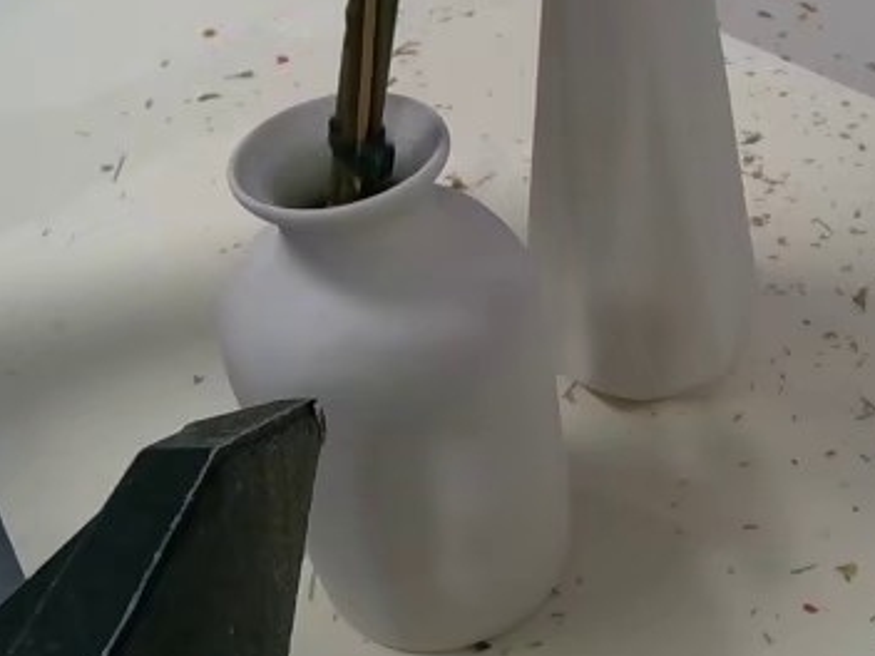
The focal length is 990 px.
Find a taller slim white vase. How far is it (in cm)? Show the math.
Location: (637, 197)
Edges: (532, 172), (734, 144)
Span in pixels = sqrt((734 - 532)^2 + (172 - 144)^2) = 204 px
Physical span ≈ 5.9 cm
Depth = focal length * physical span / span in pixels = 990 * 5.9 / 204 = 28.6 cm
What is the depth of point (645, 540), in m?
0.286
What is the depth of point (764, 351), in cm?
33.8
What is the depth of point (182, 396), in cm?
35.0
